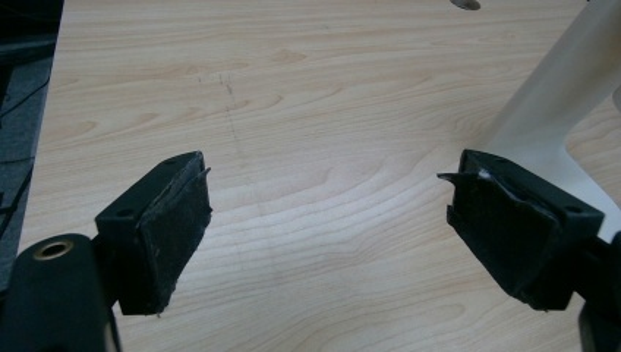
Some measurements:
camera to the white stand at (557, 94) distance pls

Roughly 227 millimeters

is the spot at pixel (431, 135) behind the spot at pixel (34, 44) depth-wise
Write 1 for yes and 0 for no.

0

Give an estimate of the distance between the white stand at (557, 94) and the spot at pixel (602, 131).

Roughly 185 millimeters

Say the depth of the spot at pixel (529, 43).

Roughly 443 millimeters

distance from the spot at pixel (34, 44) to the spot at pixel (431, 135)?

Roughly 1728 millimeters

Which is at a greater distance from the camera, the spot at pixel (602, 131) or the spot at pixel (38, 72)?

The spot at pixel (38, 72)

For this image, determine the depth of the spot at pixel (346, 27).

Roughly 410 millimeters

